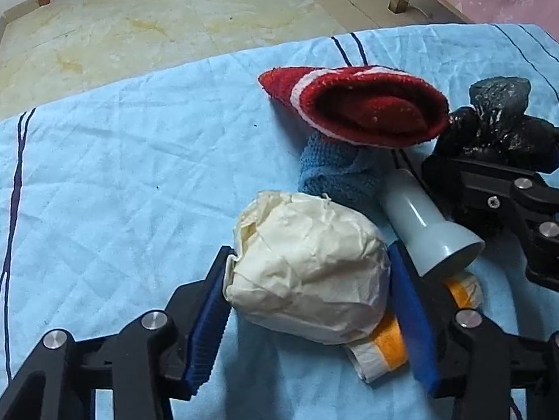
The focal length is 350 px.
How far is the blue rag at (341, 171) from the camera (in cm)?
13.8
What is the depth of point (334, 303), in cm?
9.8
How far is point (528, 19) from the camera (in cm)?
108.0
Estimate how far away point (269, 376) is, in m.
0.108
